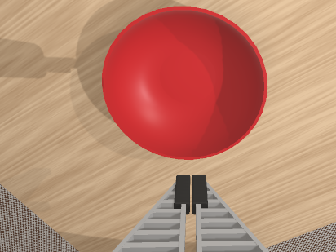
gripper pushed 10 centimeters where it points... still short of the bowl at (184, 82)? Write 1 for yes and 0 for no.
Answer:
1
